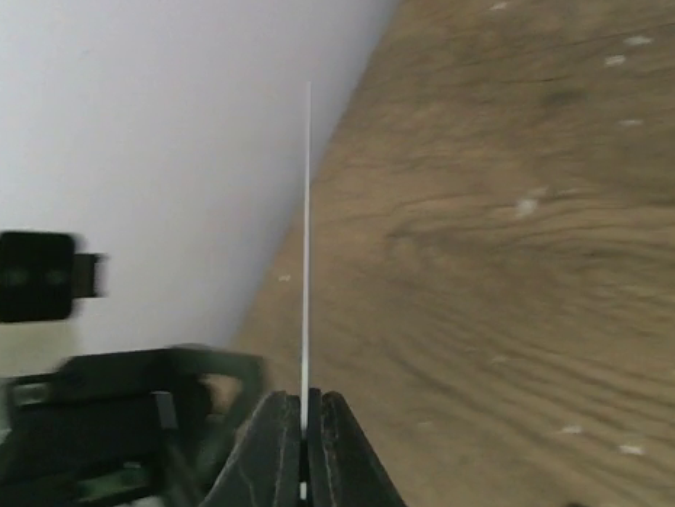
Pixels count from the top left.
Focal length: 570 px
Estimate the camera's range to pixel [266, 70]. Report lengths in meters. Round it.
0.74
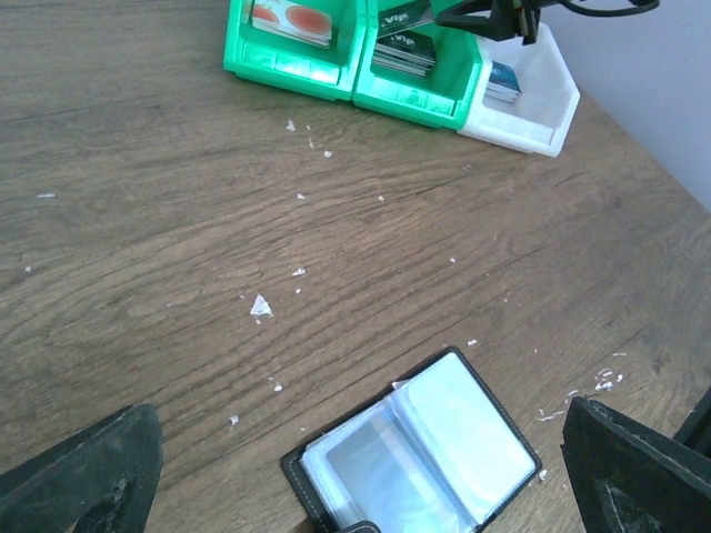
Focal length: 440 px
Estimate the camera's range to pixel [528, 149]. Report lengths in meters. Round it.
0.48
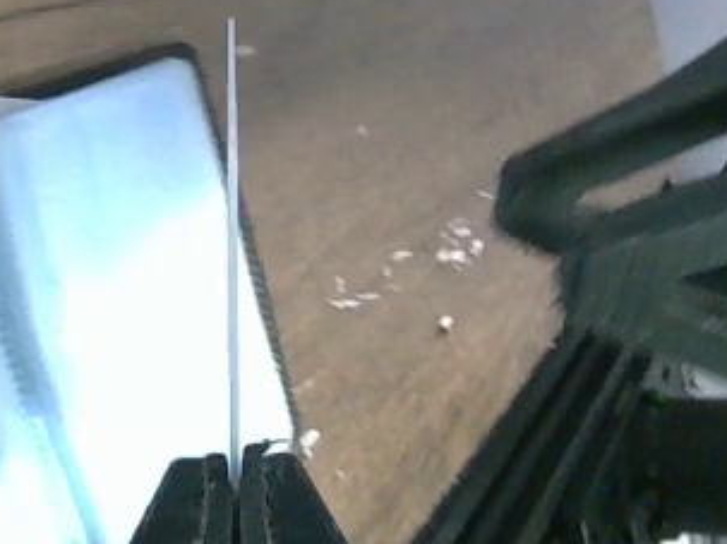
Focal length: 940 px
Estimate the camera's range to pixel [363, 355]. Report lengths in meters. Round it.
0.28
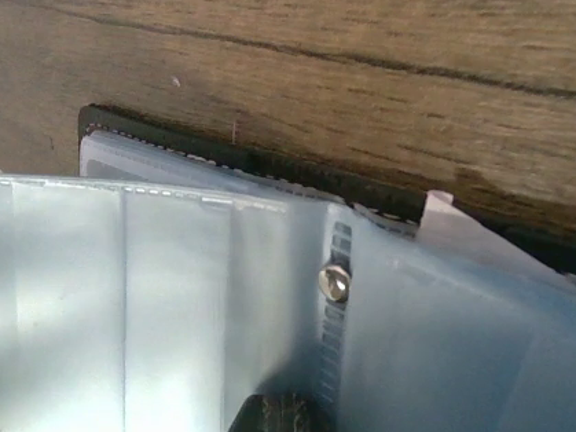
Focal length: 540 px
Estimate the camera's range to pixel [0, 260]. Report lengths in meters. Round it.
0.09
